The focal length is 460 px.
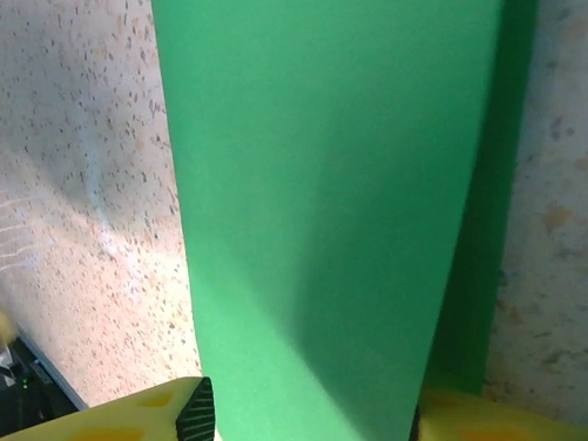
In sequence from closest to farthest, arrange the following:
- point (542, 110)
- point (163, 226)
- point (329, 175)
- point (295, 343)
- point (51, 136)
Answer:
point (542, 110) → point (329, 175) → point (295, 343) → point (163, 226) → point (51, 136)

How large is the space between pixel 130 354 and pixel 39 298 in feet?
0.516

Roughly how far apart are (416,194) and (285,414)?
0.276 feet

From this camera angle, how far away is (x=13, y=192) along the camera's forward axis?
29.6 centimetres

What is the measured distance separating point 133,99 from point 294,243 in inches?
2.98

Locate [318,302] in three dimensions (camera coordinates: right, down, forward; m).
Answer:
(0.006, 0.019, 0.107)

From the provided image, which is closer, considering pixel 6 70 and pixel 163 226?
pixel 163 226

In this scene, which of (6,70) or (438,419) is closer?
(438,419)

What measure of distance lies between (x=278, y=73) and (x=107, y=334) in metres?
0.198

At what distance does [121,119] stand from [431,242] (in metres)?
0.117

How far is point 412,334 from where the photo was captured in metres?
0.088

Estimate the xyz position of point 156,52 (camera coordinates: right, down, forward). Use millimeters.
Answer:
(-38, -46, 126)

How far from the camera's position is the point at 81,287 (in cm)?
24.9

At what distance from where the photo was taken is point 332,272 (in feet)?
0.330

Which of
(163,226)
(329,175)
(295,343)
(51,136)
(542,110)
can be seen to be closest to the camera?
(542,110)

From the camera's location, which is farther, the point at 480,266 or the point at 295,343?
the point at 295,343

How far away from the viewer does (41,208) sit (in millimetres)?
259

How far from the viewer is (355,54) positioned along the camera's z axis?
3.20 inches

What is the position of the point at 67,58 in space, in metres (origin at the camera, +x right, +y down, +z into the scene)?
(-0.085, -0.061, 0.171)

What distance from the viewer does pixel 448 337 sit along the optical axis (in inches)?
3.34

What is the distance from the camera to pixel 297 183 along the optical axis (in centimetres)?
10.1

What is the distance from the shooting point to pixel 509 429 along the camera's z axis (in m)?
0.067

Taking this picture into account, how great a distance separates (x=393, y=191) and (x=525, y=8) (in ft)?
0.112
